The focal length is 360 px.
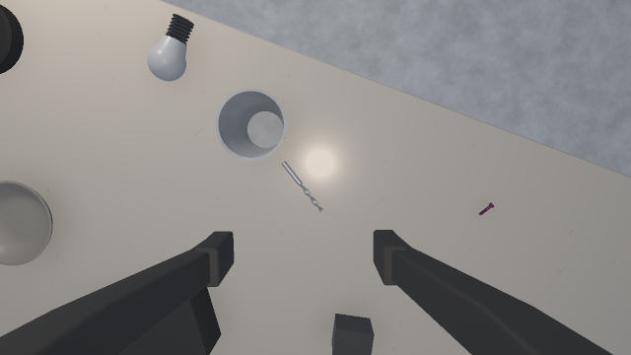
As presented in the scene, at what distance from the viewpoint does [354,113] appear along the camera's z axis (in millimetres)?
439

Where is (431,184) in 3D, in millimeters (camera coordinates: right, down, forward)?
(142, 9, 442)

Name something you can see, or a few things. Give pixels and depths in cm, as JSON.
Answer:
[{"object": "cup", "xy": [250, 124], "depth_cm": 44.1}, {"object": "bulb", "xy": [171, 50], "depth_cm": 40.6}, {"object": "bolt", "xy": [487, 208], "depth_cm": 43.7}, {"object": "block", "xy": [352, 335], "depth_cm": 41.6}, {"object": "bowl", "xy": [23, 224], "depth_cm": 46.1}]

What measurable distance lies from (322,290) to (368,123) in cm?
21.7

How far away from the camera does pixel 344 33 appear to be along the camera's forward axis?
1.104 metres

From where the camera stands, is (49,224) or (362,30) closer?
(49,224)

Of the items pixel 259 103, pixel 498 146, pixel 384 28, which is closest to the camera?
pixel 259 103

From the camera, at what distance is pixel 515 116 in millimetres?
1104

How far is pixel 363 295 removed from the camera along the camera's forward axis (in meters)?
0.455

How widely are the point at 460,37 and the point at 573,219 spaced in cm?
81.8

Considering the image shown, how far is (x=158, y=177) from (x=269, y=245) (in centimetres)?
16.4

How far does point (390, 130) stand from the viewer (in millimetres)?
439

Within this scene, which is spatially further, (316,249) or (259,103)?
(316,249)

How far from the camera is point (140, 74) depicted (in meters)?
0.446

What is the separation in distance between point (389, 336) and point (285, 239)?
0.182 metres

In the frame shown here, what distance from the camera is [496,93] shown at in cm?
110.1

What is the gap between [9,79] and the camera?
0.452m

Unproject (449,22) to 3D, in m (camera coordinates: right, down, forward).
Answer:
(0.405, -0.471, 1.091)
